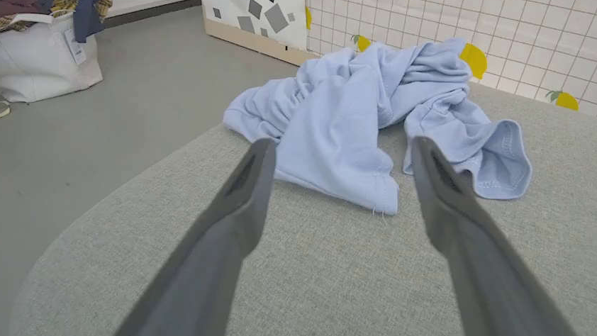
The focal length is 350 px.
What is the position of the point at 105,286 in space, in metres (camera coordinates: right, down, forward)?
(-0.131, 0.080, 0.256)

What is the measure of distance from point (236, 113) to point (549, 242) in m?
0.302

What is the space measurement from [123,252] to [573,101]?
0.990 m

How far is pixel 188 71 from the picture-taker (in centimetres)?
130.8

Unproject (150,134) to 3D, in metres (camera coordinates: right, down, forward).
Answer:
(-0.422, -0.100, 1.017)

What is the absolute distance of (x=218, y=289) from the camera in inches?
2.90

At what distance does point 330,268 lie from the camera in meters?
0.241

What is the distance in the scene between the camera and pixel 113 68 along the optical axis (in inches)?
52.49

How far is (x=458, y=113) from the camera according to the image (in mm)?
330

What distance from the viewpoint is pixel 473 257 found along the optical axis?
0.069m

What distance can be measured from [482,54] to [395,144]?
28.15 inches

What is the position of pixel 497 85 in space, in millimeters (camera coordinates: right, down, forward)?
(549, -227, 883)

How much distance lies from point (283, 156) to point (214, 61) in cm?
121.6

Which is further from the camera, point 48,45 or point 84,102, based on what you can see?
point 84,102

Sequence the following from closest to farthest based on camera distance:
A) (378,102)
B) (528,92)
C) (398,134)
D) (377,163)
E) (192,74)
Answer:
(377,163) < (378,102) < (398,134) < (528,92) < (192,74)

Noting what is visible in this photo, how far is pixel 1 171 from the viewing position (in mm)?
908

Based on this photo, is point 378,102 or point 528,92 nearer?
point 378,102

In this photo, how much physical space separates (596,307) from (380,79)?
23.5 cm

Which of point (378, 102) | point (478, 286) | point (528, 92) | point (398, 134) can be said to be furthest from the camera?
point (528, 92)

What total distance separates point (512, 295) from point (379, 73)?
11.47 inches

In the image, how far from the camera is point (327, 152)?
0.269 metres

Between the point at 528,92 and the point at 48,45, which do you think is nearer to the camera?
the point at 528,92

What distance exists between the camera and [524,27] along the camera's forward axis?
76.2 centimetres
